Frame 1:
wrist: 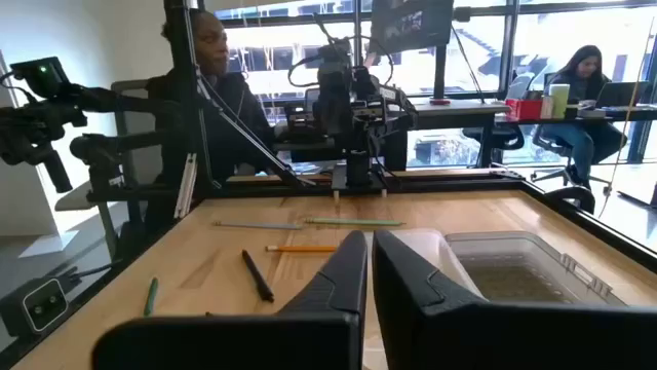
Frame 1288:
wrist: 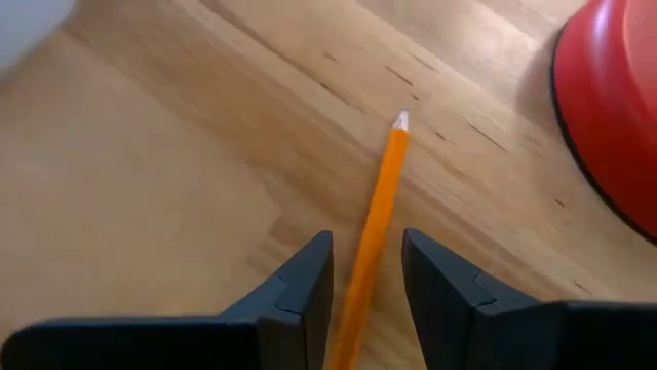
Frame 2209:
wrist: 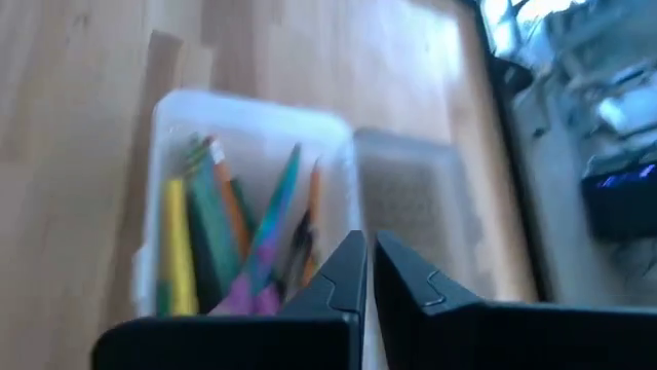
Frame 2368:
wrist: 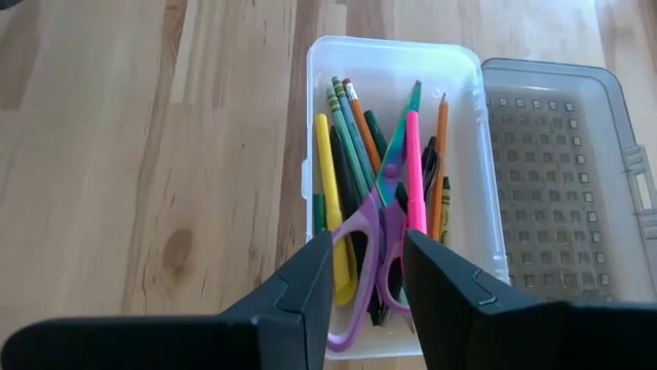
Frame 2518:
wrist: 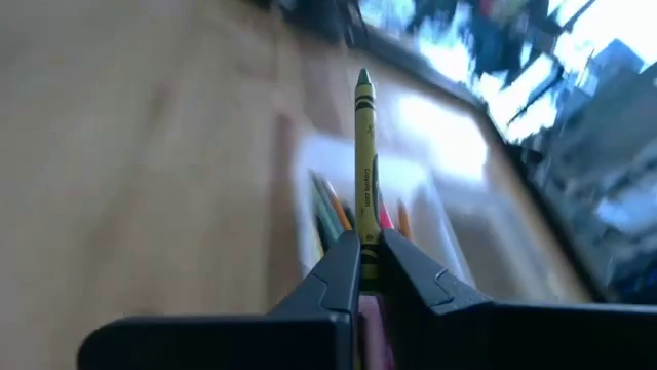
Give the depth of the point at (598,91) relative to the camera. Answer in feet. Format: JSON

{"value_ft": 7.5}

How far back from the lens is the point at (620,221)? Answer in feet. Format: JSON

{"value_ft": 7.2}

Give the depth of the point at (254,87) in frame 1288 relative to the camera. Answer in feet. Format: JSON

{"value_ft": 0.4}

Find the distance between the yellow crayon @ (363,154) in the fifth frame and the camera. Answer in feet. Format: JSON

{"value_ft": 0.4}

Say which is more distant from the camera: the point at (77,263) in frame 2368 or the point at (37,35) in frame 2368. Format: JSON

{"value": "point at (37,35) in frame 2368"}

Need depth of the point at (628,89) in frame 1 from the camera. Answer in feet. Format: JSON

{"value_ft": 8.2}

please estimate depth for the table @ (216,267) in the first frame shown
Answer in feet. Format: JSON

{"value_ft": 1.6}

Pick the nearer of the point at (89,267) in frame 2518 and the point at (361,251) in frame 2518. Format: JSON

{"value": "point at (361,251) in frame 2518"}

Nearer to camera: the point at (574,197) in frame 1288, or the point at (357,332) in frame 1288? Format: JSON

{"value": "point at (357,332) in frame 1288"}

